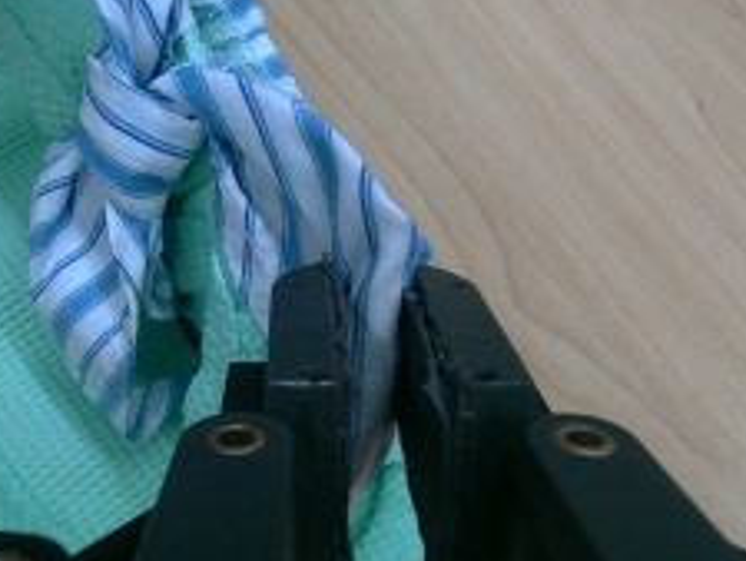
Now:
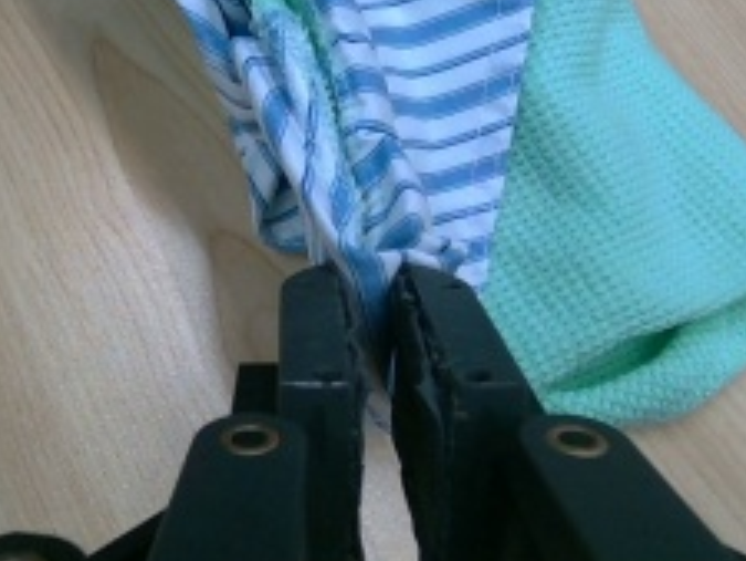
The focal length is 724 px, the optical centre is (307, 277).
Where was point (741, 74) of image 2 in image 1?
[549, 172]
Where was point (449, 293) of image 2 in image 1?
on the gripper
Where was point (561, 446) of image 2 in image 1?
on the gripper
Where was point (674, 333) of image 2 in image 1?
hidden
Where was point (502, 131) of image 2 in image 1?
hidden
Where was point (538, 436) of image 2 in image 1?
on the gripper
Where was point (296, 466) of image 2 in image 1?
on the gripper
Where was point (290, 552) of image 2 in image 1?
on the gripper
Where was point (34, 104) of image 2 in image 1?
out of view
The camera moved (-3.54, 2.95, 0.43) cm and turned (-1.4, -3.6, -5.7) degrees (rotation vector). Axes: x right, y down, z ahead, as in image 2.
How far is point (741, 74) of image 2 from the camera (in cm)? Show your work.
Same point in image 1: (549, 172)
Lens distortion: small
Corrected for the turn = (549, 172) rotated by (1.4, 3.6, 5.7) degrees = (612, 179)
Shift in x = 612 − 741 = -129 px
Pixels from centre = 612 − 307 = 305 px
Depth = (focal length × move right − pixels from centre × move ahead) / shift = (724 × (-3.54) − 305 × 0.43) / (-129) = (-2562.96 − 131.15) / (-129) = -2694.11 / (-129) = 20.9 cm
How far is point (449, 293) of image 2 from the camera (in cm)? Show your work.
Same point in image 1: it moves with the camera, so can't triangulate
Depth ≈ 9.2 cm
